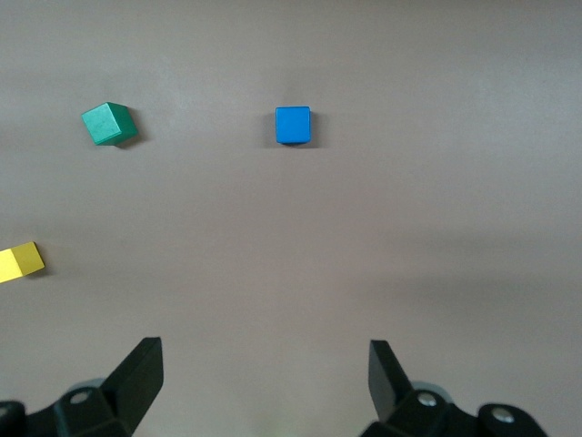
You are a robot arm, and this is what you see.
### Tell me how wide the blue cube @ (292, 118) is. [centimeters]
4.9 cm

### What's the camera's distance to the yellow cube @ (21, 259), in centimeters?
58.9 cm

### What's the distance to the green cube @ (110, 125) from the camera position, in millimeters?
520 mm

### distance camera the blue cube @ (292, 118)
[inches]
19.6 in

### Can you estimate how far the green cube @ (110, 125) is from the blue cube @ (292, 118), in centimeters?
27.2 cm

